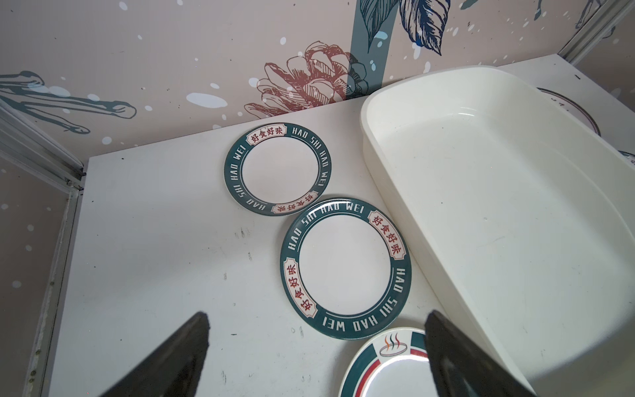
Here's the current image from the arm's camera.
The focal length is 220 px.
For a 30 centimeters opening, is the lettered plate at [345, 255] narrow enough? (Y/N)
Y.

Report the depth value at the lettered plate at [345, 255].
Roughly 0.322 meters from the viewpoint.

